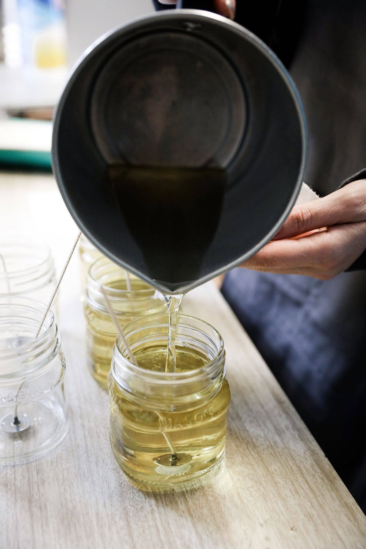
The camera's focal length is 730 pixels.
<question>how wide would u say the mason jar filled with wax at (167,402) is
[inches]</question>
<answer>2.8 inches</answer>
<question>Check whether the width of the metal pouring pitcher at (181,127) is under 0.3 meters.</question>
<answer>yes</answer>
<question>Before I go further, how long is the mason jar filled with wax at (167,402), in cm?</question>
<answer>10.3 centimeters</answer>
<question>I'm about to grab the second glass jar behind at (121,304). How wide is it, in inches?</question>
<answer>3.1 inches</answer>
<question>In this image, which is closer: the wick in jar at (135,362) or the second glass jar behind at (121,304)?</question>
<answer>the wick in jar</answer>
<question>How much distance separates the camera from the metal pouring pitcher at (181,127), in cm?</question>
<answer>41.1 centimeters</answer>
